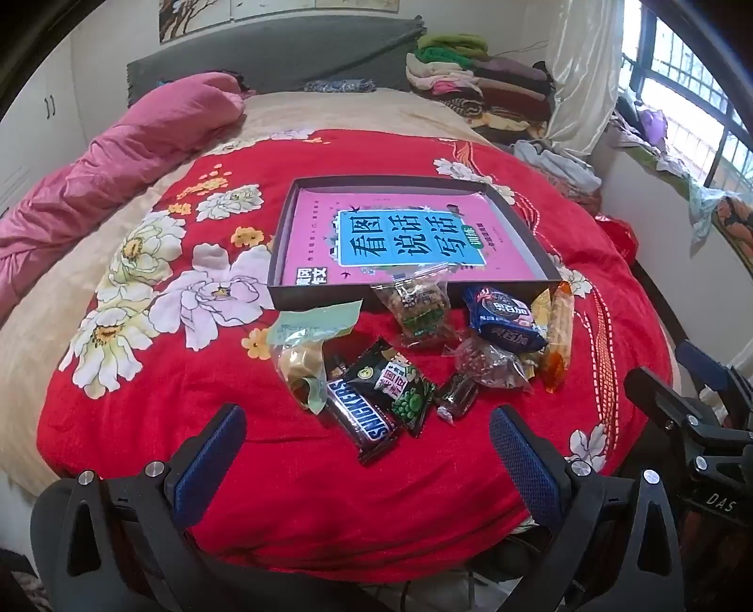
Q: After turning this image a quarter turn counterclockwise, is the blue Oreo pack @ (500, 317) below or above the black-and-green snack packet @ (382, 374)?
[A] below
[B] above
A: B
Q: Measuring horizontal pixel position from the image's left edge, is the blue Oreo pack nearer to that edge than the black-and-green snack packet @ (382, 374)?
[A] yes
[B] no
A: B
